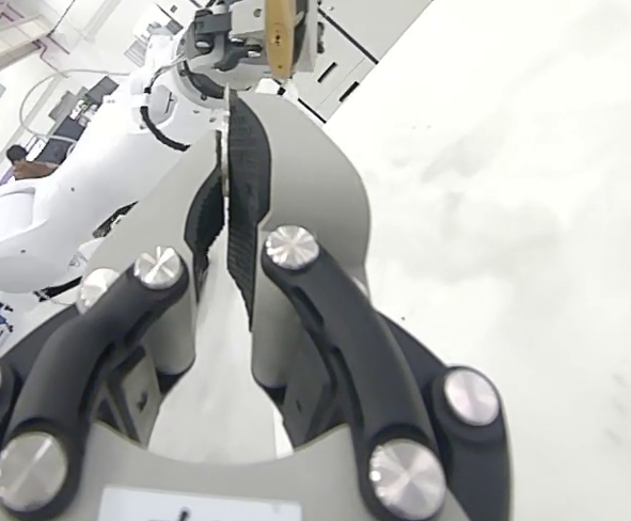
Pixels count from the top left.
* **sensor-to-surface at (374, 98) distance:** 63.0 cm
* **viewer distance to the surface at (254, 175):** 10.4 cm
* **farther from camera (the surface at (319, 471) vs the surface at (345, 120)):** the surface at (345, 120)
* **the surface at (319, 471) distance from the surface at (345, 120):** 62.9 cm
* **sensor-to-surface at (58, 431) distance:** 6.6 cm
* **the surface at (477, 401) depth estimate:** 8.1 cm
